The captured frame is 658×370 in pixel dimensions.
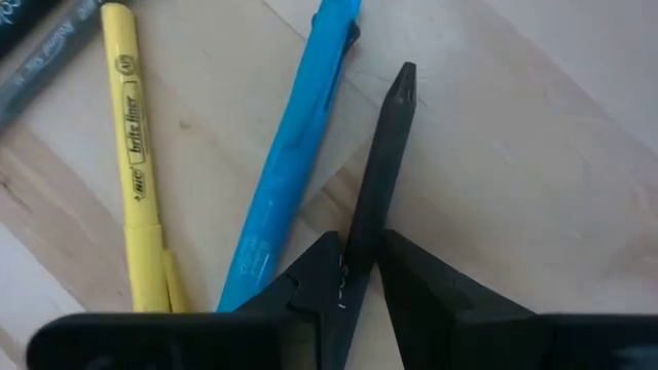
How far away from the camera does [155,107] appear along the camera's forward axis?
114mm

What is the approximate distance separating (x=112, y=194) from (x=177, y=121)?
0.124 ft

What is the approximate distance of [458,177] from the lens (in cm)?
10.1

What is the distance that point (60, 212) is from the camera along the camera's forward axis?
0.13m

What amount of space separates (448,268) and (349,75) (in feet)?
0.21

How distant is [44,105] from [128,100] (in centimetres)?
4.0

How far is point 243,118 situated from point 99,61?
5.7 centimetres

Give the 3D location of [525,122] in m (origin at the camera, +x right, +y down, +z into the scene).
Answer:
(0.057, -0.019, 0.097)

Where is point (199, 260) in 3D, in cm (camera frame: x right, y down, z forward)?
(-4.6, 2.6, 11.8)

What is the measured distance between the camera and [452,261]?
4.11 inches

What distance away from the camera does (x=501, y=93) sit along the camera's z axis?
0.10 metres

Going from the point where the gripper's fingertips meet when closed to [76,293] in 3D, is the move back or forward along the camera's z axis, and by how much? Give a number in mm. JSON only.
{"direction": "forward", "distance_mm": 20}

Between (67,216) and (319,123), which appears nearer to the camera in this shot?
(319,123)

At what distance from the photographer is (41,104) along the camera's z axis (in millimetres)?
121

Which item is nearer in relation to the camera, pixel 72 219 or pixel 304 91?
pixel 304 91

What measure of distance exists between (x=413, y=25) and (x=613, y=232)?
84mm

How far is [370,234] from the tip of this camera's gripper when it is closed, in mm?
10

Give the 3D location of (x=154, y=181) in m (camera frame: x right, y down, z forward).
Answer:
(-0.061, -0.002, 0.116)

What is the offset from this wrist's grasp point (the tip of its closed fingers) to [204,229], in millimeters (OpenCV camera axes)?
(-54, -4, 8)

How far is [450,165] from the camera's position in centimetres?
10.1

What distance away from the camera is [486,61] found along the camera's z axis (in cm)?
9.6

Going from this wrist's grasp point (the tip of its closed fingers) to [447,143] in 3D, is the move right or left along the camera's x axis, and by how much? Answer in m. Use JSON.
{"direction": "right", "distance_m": 0.025}

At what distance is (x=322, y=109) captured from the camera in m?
0.10

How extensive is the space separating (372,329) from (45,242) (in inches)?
5.04
